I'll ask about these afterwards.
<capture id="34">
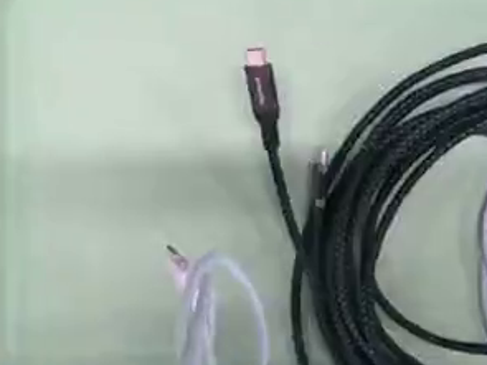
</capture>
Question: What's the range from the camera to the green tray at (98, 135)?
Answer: 302 millimetres

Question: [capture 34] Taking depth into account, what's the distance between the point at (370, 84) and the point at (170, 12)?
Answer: 98 millimetres

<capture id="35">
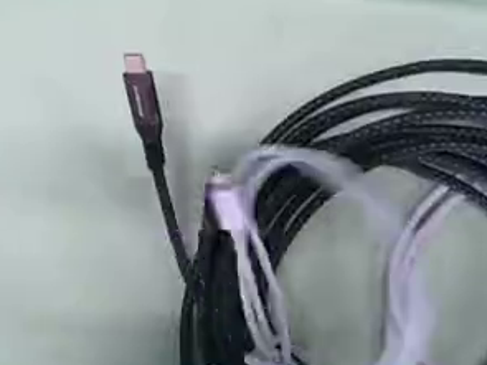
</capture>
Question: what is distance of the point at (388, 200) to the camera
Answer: 273 millimetres

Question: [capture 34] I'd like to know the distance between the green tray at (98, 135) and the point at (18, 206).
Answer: 52 millimetres

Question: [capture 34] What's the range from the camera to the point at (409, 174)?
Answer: 283 millimetres

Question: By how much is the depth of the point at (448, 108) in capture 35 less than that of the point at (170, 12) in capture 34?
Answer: 43 millimetres

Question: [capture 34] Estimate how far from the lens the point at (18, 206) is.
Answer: 305 millimetres

